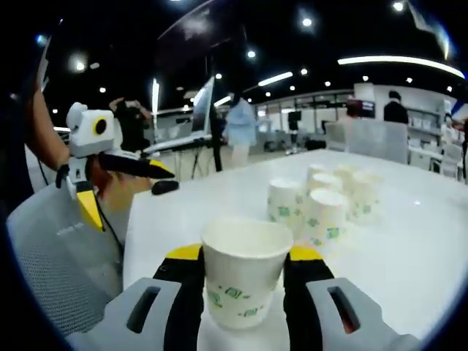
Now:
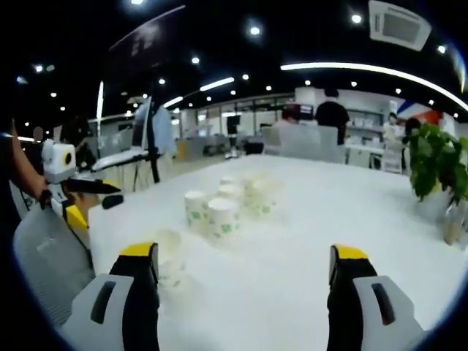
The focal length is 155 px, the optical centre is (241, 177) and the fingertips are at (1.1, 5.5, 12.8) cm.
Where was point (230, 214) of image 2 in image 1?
[342, 211]
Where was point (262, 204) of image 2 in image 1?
[364, 202]
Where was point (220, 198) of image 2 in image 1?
[323, 189]
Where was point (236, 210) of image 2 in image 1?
[348, 206]
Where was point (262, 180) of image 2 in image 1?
[359, 171]
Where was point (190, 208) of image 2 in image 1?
[276, 200]
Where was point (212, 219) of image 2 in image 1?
[314, 218]
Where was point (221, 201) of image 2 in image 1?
[327, 193]
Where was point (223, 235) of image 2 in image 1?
[326, 241]
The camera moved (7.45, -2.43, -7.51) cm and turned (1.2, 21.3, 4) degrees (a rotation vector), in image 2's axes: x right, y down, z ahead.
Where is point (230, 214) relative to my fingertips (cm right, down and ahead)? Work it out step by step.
Same point in image 1: (342, 211)
Lens distortion: too large to triangulate
Depth by eye ≈ 25.2 cm
Right of the camera = (x - centre x) * depth / focal length = (230 - 241) * 25.2 / 155 = -1.8 cm
Down from the camera = (y - centre y) * depth / focal length = (214 - 177) * 25.2 / 155 = 6.0 cm
Offset = (right, down, depth) - fingertips = (-1.8, 6.0, 25.2) - (1.1, 5.5, 12.8) = (-2.9, 0.5, 12.4) cm
Between the fingers? no
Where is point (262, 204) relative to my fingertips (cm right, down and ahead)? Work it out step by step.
Same point in image 1: (364, 202)
Lens distortion: too large to triangulate
Depth by eye ≈ 32.9 cm
Right of the camera = (x - centre x) * depth / focal length = (262 - 241) * 32.9 / 155 = 4.5 cm
Down from the camera = (y - centre y) * depth / focal length = (204 - 177) * 32.9 / 155 = 5.7 cm
Offset = (right, down, depth) - fingertips = (4.5, 5.7, 32.9) - (1.1, 5.5, 12.8) = (3.4, 0.2, 20.1) cm
Between the fingers? no
